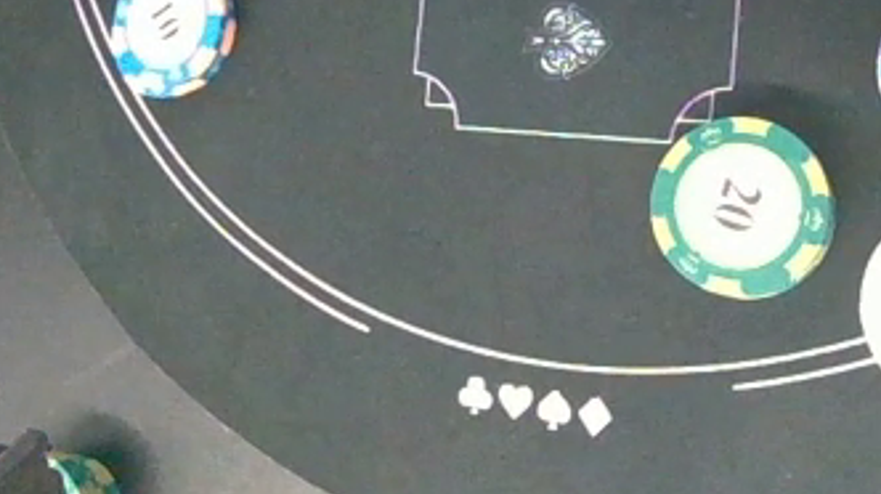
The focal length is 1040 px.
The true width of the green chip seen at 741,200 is 4.0 cm.
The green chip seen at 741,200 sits 23.0 cm from the camera.
